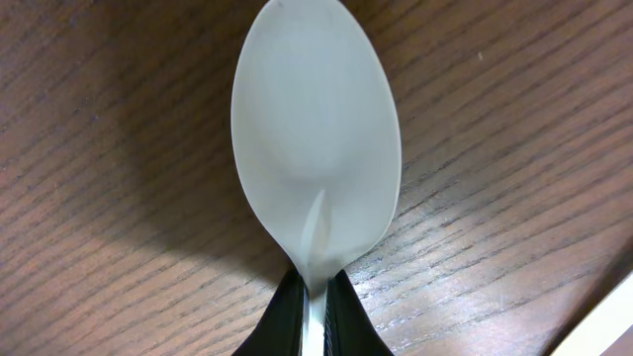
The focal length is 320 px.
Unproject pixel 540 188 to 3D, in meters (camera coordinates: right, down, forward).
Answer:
(0.060, 0.003, 0.084)

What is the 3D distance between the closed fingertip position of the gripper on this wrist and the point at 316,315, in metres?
0.007

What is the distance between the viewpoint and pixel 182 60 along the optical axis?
72 mm

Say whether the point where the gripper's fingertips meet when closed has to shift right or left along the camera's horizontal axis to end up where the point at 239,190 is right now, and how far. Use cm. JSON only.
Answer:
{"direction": "left", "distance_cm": 1.9}

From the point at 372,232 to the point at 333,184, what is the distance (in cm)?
1.8

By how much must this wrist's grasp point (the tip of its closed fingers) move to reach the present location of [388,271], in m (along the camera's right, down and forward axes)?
(0.022, -0.007, 0.000)

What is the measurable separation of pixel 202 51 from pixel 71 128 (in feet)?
0.13

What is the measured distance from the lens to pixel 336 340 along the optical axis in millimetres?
65

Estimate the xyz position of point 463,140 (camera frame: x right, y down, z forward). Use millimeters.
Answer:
(37, -9, 79)

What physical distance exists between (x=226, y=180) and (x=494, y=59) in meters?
0.07

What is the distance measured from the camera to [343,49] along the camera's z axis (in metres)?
0.07

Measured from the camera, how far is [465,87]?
0.243ft

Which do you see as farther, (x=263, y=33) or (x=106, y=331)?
(x=106, y=331)

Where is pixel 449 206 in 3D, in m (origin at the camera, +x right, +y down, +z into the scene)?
(0.037, 0.008, 0.086)

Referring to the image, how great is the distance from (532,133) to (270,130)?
0.210 feet

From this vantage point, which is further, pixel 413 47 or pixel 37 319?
pixel 37 319

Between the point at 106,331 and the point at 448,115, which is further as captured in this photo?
the point at 106,331

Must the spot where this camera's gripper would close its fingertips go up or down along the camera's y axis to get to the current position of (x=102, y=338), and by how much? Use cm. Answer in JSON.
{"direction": "down", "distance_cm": 2.0}

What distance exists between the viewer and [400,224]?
0.291 feet

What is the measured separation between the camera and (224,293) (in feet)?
0.32

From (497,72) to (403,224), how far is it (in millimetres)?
44

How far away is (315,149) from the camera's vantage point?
7.9 cm

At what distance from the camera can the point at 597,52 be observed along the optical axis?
7.1 centimetres

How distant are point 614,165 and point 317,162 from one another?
3.00 inches

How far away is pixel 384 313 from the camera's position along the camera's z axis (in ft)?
0.34
